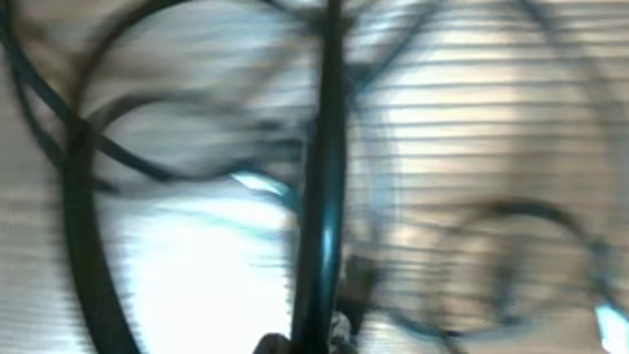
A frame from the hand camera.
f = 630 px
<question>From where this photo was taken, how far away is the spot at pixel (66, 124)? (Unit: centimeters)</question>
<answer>21.8 centimeters</answer>
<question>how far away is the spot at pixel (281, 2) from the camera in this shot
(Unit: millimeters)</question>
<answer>217 millimeters</answer>
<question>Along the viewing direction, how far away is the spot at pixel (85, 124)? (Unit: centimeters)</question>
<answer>21.9 centimeters</answer>
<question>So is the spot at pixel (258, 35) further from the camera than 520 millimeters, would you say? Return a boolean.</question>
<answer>False</answer>
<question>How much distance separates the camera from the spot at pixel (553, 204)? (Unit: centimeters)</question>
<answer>27.4 centimeters</answer>
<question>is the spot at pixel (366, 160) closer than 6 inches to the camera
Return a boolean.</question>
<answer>False</answer>
